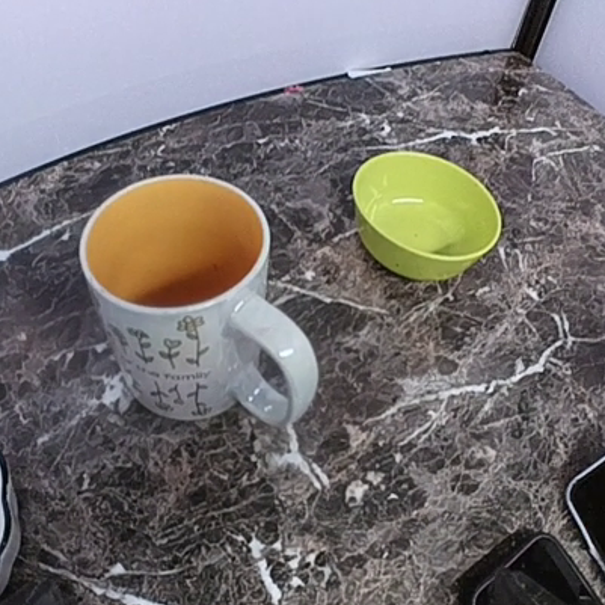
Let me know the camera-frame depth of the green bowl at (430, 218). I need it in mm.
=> 395 millimetres.
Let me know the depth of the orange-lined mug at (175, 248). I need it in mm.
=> 281 millimetres.
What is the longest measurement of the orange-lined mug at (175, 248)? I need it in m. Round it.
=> 0.13 metres.
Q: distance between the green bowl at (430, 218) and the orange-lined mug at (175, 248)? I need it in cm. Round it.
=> 22 centimetres.
